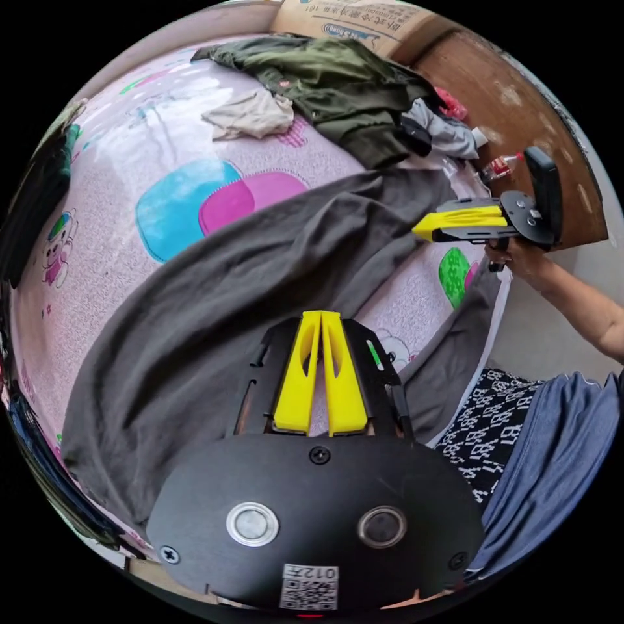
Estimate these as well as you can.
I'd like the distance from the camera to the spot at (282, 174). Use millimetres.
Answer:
212
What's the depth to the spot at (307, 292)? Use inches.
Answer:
8.6
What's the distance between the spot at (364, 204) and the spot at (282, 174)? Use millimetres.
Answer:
128
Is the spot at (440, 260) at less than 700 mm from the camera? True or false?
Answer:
true
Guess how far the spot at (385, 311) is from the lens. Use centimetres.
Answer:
25.7
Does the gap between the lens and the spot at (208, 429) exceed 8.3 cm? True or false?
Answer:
true
